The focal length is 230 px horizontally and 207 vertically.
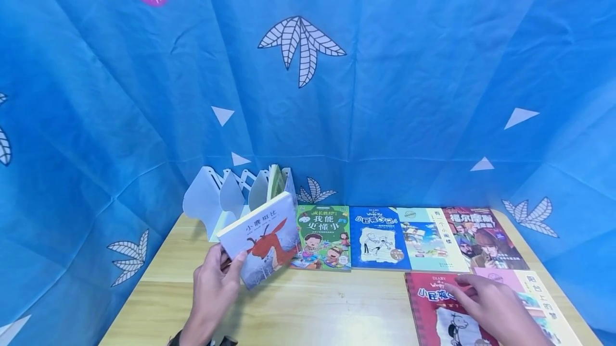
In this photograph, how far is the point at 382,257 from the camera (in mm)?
580

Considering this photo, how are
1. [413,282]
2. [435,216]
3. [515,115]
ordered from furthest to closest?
1. [435,216]
2. [413,282]
3. [515,115]

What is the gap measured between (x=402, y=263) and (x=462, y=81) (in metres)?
0.466

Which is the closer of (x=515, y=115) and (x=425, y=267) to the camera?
(x=515, y=115)

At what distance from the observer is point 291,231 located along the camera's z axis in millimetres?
488

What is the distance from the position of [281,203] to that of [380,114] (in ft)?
0.926

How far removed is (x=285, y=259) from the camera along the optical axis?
1.717 ft

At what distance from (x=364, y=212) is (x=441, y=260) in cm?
23.5

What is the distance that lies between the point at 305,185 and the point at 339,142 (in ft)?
0.660

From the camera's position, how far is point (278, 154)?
1.927 feet

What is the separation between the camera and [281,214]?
0.435m

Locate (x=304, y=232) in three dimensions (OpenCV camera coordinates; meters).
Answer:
(-0.028, 0.189, 0.654)

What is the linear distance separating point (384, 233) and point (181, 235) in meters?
0.594

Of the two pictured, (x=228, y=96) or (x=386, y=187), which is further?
(x=386, y=187)

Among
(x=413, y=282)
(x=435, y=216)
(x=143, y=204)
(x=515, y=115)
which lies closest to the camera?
(x=515, y=115)

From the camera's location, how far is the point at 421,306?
48.9 cm

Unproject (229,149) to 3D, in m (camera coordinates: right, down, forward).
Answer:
(-0.223, -0.069, 0.592)

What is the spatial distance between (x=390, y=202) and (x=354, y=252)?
0.208 m

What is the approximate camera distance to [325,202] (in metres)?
0.722

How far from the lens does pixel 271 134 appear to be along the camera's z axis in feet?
1.763

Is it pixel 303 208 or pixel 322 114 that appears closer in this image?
pixel 322 114

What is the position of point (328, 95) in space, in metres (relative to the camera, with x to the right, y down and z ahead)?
(0.027, -0.172, 0.451)

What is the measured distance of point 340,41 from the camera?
1.228ft
